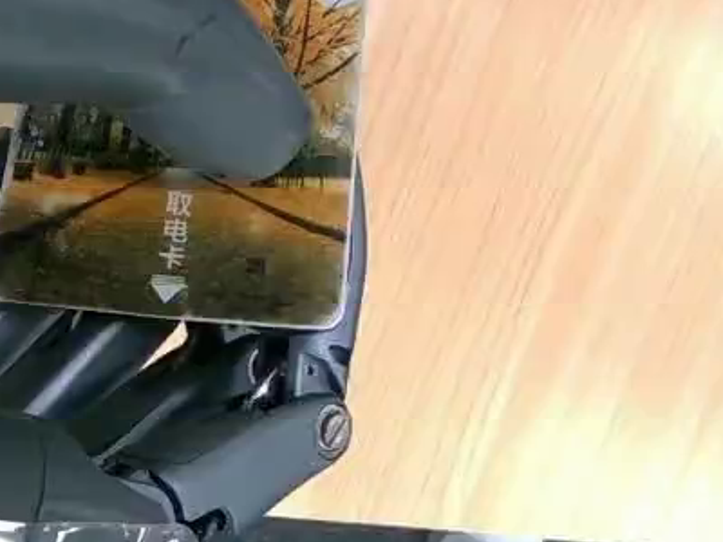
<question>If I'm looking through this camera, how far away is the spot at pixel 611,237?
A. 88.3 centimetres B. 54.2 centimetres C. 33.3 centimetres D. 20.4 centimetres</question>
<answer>C.</answer>
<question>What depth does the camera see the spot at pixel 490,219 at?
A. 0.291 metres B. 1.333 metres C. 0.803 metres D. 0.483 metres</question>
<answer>A.</answer>
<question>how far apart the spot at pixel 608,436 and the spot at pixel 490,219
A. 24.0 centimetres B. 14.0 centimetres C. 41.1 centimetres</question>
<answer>B.</answer>
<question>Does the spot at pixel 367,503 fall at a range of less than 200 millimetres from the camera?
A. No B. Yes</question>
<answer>A.</answer>
